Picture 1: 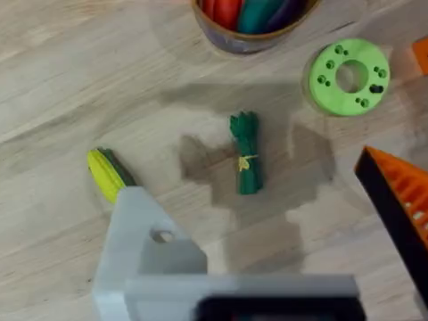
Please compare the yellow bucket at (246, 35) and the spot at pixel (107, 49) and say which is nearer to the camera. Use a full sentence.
Between the spot at pixel (107, 49) and the yellow bucket at (246, 35), the nearer to the camera turns out to be the yellow bucket at (246, 35).
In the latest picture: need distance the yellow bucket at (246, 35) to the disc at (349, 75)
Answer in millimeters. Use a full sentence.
The vector from the yellow bucket at (246, 35) to the disc at (349, 75) has a length of 165 millimetres.
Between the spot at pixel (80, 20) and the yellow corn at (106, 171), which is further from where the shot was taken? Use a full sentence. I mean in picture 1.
Of the yellow corn at (106, 171) and the spot at pixel (80, 20), the more remote from the camera is the spot at pixel (80, 20).
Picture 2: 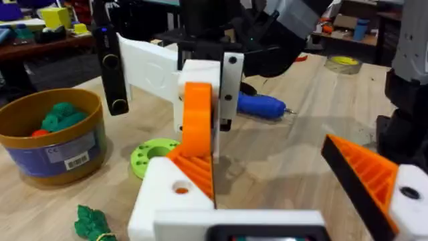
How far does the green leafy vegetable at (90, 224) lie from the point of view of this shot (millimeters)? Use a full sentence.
Looking through the camera, the green leafy vegetable at (90, 224) is about 284 millimetres away.
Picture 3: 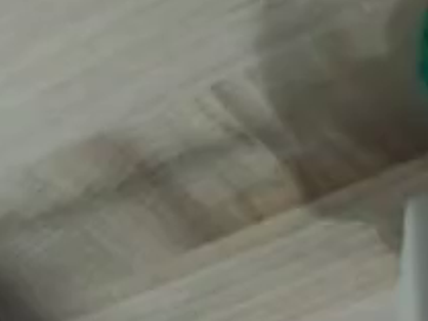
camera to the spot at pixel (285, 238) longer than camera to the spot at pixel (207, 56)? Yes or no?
Yes
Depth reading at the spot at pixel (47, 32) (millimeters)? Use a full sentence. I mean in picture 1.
The camera is separated from the spot at pixel (47, 32) by 439 millimetres.
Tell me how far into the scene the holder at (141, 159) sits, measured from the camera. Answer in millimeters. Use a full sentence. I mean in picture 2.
The distance between the lens and the holder at (141, 159) is 381 millimetres.
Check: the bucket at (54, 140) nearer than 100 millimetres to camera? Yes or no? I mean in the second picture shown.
No
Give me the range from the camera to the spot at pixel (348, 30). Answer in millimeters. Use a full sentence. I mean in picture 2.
The spot at pixel (348, 30) is at a depth of 2136 millimetres.
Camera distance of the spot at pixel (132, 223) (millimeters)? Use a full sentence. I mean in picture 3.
The range from the camera to the spot at pixel (132, 223) is 198 millimetres.
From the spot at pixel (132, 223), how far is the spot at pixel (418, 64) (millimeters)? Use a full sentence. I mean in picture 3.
The spot at pixel (132, 223) and the spot at pixel (418, 64) are 83 millimetres apart.
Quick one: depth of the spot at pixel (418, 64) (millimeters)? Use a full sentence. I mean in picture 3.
From the lens, the spot at pixel (418, 64) is about 178 millimetres away.
